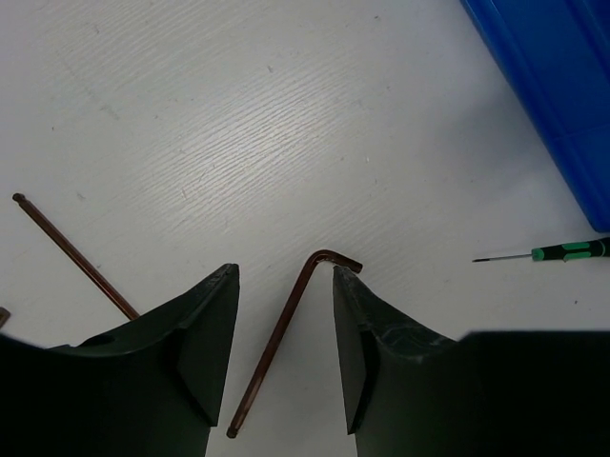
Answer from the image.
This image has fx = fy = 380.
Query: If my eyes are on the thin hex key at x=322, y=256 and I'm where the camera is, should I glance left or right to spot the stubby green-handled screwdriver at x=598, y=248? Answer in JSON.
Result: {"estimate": "right"}
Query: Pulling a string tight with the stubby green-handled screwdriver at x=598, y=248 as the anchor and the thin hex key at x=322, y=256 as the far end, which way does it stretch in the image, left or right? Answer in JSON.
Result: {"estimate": "left"}
